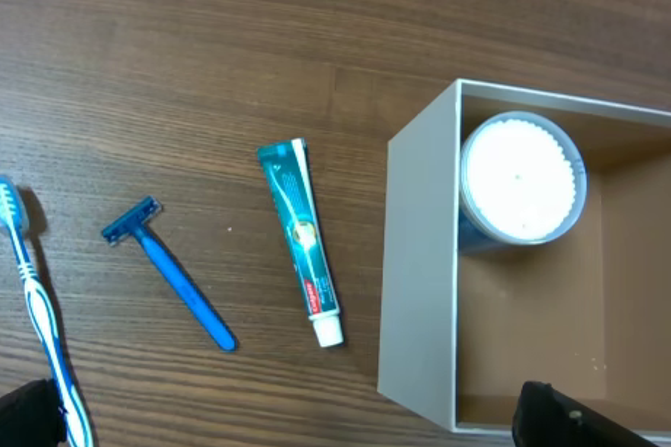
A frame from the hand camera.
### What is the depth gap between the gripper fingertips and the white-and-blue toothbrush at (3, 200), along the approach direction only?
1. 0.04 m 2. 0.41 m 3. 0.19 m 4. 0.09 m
3

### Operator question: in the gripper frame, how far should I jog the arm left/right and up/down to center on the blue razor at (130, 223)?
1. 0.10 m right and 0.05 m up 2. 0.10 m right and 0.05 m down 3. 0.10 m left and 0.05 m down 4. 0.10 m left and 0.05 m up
3

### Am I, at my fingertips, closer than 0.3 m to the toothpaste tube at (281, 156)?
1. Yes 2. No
1

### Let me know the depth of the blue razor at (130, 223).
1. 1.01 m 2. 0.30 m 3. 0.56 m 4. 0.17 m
2

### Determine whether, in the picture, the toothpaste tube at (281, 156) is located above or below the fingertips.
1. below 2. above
2

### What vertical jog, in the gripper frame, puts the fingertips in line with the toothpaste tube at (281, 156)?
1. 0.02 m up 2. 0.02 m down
2

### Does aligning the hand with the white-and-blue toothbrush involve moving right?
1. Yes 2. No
2

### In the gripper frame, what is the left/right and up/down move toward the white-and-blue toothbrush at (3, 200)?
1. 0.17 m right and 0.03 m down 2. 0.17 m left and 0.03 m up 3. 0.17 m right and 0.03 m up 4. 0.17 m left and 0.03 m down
4

